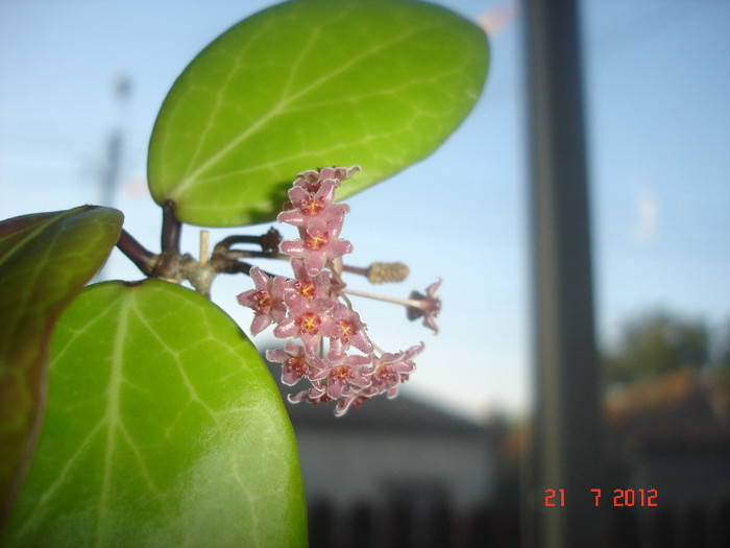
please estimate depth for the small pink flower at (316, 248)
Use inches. 6.9 in from the camera.
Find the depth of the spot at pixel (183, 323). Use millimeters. Approximately 167 mm.
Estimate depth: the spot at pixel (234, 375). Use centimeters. It's 16.6 cm away.
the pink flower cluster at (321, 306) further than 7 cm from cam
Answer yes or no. Yes
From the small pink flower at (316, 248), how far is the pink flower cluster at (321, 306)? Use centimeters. Estimated: 1.1 cm.
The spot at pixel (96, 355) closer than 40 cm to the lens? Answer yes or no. Yes
